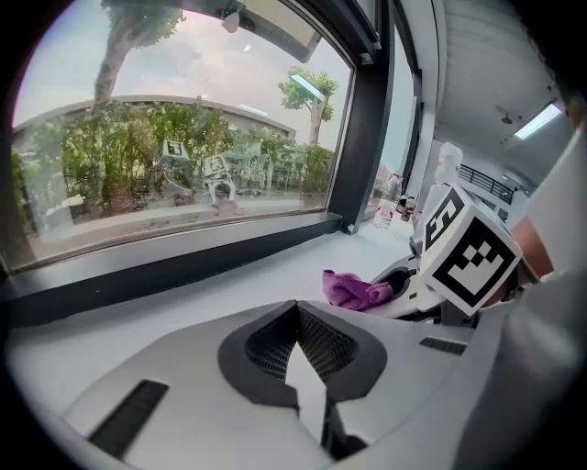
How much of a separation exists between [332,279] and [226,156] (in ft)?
0.918

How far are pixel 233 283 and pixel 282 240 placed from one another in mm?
128

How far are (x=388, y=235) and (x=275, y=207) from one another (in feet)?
1.780

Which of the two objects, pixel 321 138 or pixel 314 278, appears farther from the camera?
pixel 321 138

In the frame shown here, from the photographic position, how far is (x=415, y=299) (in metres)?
0.098

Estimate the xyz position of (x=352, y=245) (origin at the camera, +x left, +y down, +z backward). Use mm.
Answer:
(-179, 36, -407)

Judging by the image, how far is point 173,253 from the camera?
14.8 centimetres

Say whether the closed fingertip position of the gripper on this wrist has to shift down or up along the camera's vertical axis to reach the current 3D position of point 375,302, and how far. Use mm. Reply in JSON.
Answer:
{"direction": "down", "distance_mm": 29}

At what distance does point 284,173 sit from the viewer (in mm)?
341

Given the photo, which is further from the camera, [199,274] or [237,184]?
[237,184]

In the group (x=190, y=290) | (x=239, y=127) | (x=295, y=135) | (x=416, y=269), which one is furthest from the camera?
(x=295, y=135)

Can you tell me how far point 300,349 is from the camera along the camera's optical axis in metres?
0.139

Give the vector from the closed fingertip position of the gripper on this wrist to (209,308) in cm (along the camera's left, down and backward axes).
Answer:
(11.8, 4.4, -4.1)

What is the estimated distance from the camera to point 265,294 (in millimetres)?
196

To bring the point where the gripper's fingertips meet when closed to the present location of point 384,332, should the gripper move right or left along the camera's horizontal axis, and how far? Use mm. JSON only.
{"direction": "right", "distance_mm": 36}

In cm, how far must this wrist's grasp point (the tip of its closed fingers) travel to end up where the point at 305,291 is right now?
11.6

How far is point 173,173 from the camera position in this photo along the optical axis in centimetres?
17.7

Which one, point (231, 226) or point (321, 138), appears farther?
point (321, 138)

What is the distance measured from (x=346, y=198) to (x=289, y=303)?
43.4 cm

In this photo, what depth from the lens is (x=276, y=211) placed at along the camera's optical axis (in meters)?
0.367

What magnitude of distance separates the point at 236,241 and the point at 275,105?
0.304m

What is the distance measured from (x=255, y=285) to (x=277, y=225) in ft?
0.455

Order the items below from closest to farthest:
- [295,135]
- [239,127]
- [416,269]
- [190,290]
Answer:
[416,269], [190,290], [239,127], [295,135]

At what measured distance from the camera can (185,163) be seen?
0.185m

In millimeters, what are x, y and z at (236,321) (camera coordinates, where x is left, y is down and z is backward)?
(33, 50, -68)

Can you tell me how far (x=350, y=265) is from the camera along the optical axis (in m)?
0.308

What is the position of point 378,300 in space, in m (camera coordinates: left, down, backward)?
(-0.099, 0.079, -0.140)
